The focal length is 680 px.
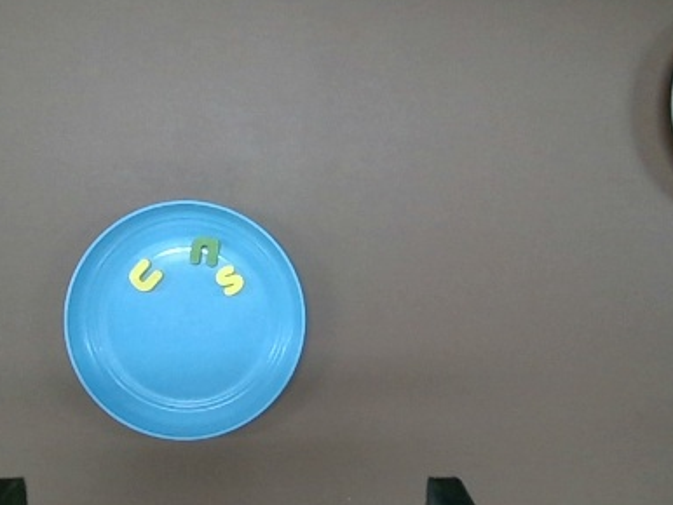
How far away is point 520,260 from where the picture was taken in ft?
2.01

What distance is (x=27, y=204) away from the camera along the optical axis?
1.806 ft

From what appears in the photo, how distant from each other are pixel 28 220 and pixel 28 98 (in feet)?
0.34

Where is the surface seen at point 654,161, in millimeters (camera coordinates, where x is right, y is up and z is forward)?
(282, 82, 627)

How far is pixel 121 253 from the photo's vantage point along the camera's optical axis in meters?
0.55

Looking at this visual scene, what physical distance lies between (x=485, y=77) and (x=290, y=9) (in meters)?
0.18

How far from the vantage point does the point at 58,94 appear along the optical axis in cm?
55.1

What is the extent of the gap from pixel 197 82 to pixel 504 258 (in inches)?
12.13

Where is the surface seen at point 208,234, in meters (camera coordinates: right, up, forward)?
(-0.109, 0.016, 0.565)

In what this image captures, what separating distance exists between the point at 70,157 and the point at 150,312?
0.15 metres

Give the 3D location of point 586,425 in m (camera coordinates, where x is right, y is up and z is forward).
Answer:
(0.220, -0.154, 0.625)

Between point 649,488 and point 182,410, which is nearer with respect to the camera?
point 182,410

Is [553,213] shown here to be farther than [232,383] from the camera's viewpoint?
Yes

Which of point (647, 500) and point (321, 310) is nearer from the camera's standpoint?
point (321, 310)

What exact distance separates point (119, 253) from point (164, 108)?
129mm

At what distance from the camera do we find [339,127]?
1.923ft

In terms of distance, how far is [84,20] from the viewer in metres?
0.55

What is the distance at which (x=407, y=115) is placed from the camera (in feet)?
1.95

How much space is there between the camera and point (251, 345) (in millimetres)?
574

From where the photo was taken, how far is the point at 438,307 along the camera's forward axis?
1.978ft

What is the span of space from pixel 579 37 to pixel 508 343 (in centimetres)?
27.9
